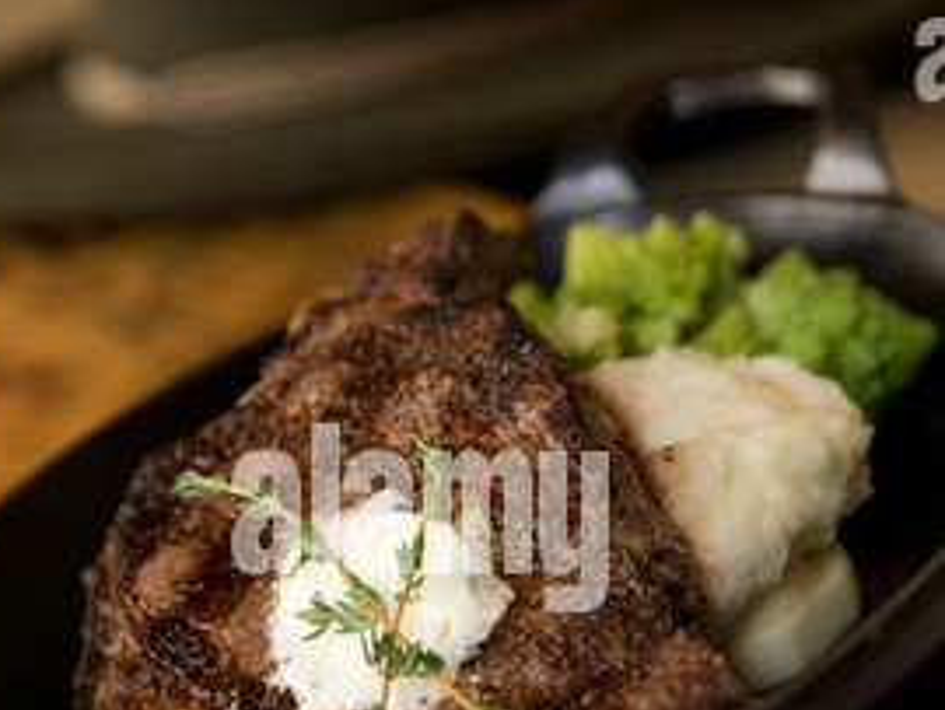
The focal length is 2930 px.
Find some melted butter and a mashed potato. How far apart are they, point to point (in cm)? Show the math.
Melted butter: at (425, 620), depth ~ 63.2 cm
Mashed potato: at (740, 459), depth ~ 67.5 cm
Gap across the image ~ 8.1 cm
Depth gap = 67.5 - 63.2 = 4.3 cm
Total distance = sqrt(gap across the image**2 + depth gap**2) = sqrt(8.1**2 + 4.3**2) = 9.2 cm
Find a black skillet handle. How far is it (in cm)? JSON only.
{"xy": [708, 96], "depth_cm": 82.5}
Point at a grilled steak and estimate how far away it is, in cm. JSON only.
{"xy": [211, 620], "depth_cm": 66.1}
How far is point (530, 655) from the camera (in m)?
0.629
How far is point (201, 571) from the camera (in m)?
0.670
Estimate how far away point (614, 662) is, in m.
0.624
